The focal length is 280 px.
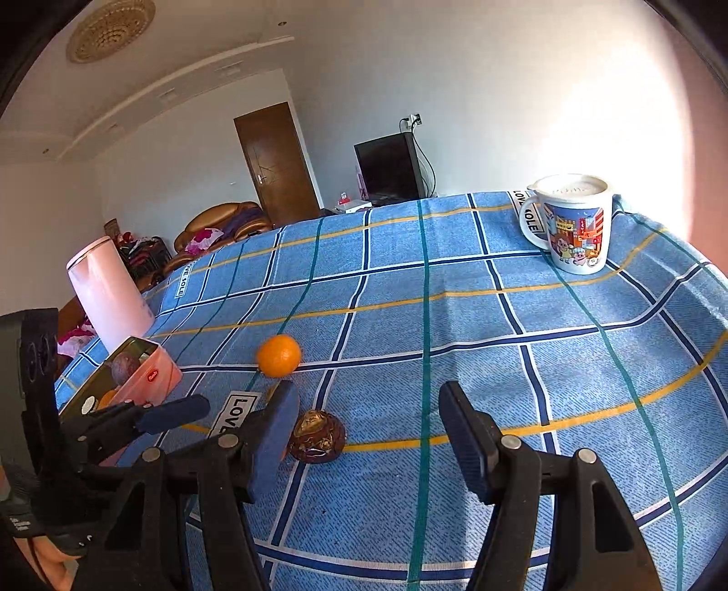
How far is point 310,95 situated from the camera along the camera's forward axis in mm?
2646

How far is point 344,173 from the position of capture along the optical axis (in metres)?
2.886

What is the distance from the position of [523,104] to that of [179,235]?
4151 mm

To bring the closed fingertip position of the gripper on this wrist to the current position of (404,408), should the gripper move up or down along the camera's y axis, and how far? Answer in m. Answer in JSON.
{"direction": "down", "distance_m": 0.027}

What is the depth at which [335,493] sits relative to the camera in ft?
0.451

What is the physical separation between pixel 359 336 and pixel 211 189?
14.334 feet

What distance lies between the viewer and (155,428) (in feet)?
0.451

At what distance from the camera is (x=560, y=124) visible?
0.663m

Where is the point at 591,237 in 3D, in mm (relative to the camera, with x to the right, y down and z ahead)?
(232, -79, 212)

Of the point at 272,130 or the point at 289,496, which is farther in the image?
the point at 272,130

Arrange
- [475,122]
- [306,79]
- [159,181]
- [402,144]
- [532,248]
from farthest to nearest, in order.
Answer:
[159,181]
[306,79]
[402,144]
[475,122]
[532,248]

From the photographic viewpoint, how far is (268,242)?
44.2 centimetres

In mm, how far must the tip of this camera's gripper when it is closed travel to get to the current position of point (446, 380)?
78

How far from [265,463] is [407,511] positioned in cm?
8.9

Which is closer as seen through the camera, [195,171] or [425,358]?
[425,358]

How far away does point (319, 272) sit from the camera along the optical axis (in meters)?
0.380

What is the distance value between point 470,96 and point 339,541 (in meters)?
1.496

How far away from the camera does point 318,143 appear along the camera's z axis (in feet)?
10.582

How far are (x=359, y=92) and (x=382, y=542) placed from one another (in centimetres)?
250.0

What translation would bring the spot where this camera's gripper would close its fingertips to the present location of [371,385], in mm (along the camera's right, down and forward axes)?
(2, 16, 71)

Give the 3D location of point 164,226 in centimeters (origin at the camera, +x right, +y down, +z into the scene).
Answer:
(-311.6, -132.8, 329.1)

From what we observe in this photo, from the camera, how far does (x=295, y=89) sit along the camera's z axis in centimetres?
294.9

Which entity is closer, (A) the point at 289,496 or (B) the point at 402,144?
(A) the point at 289,496

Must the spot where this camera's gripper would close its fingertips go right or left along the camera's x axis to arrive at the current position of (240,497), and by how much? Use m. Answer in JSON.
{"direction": "left", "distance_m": 0.035}

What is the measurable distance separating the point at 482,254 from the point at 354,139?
8.238 ft

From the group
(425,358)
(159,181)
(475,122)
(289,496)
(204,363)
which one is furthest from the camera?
(159,181)

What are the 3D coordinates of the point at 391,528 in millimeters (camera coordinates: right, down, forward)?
(12, 110, 111)
